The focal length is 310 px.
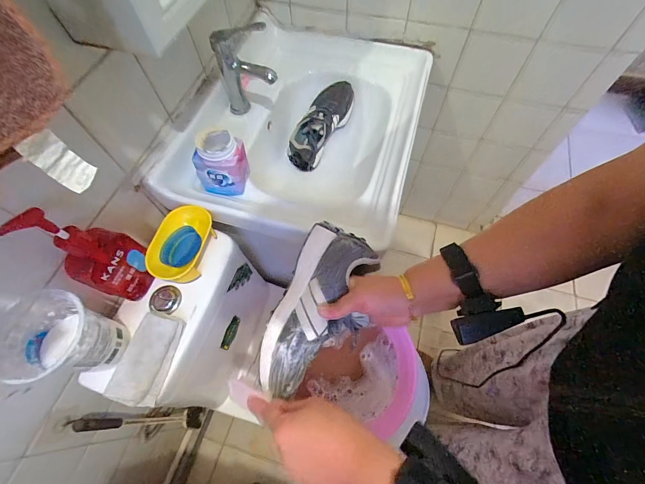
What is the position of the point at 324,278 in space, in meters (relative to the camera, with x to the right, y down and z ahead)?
(0.002, 0.048, 0.403)

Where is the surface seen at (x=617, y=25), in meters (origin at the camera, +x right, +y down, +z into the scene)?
(0.629, -0.461, 0.650)

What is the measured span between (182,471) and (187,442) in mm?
84

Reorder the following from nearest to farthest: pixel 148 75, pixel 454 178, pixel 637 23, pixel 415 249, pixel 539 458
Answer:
pixel 539 458 < pixel 148 75 < pixel 637 23 < pixel 454 178 < pixel 415 249

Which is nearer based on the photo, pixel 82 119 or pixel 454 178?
pixel 82 119

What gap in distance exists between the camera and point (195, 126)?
0.700 m

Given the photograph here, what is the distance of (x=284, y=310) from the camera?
40.1 cm

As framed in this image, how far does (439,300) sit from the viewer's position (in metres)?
0.360

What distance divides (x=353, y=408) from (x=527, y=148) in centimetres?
96.2

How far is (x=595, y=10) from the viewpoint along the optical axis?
634mm

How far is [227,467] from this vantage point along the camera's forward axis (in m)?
1.103

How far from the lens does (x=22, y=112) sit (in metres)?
0.237

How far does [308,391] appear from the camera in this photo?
27.11 inches

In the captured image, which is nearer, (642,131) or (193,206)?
(193,206)

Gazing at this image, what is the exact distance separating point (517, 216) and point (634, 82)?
7.200ft

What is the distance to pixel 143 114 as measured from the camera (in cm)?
57.3

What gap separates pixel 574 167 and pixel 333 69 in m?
1.879

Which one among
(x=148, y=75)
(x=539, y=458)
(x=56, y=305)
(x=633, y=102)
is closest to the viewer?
(x=539, y=458)

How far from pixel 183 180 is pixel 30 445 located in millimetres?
527

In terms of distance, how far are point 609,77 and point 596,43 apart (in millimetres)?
125

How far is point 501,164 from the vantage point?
109.1cm

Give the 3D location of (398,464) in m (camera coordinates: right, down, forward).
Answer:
(0.066, 0.191, 0.263)

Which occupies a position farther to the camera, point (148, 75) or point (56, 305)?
point (148, 75)
